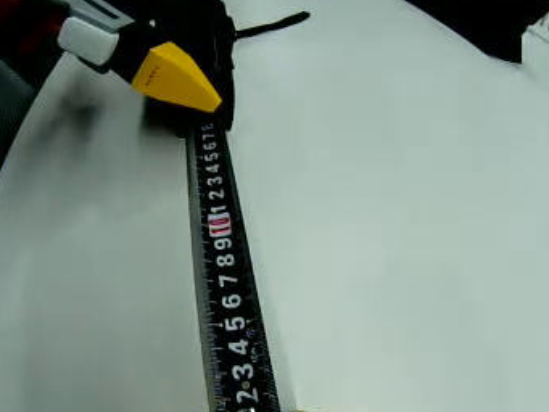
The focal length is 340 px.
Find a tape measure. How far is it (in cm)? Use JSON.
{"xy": [237, 356], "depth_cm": 11.9}
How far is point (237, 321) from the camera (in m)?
0.13
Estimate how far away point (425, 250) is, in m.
0.16
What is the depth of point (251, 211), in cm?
17.8
